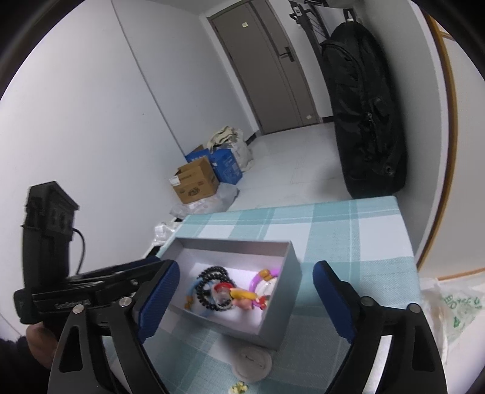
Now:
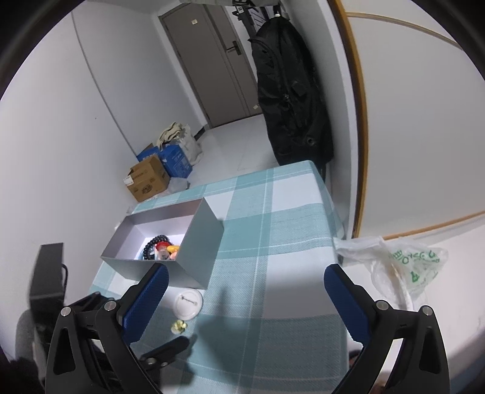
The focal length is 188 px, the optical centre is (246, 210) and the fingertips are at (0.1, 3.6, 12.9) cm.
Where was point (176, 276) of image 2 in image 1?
[246, 338]
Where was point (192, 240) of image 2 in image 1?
[276, 301]
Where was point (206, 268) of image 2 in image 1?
[281, 327]
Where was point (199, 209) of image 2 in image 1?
[287, 258]
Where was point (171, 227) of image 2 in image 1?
[233, 260]
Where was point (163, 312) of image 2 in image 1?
[217, 365]
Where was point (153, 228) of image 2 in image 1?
[208, 256]
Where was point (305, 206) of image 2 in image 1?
[397, 259]
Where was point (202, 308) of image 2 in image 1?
[270, 372]
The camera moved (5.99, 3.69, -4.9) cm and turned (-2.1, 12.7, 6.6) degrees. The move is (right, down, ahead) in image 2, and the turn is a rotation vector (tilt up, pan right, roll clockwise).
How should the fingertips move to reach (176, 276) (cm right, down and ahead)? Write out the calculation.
In image 1: (246, 338)
Lens distortion: too large to triangulate
Depth by eye: about 19.0 cm
Right of the camera: about -7.8 cm
Down from the camera: about 7.4 cm
From the fingertips = (right, down, depth) - fingertips = (-7.8, 7.4, 19.0) - (0.1, 3.6, 12.9) = (-7.9, 3.8, 6.1) cm
If I closed now, would that point be between the fingertips? no
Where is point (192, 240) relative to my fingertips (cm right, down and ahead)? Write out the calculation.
In image 1: (276, 301)
Lens distortion: too large to triangulate
Depth by eye: about 19.5 cm
Right of the camera: about -5.9 cm
Down from the camera: about 3.3 cm
From the fingertips = (right, down, depth) - fingertips = (-5.9, 3.3, 19.5) - (0.1, 3.6, 12.9) = (-6.0, -0.3, 6.6) cm
If I closed now, would that point be between the fingertips? no
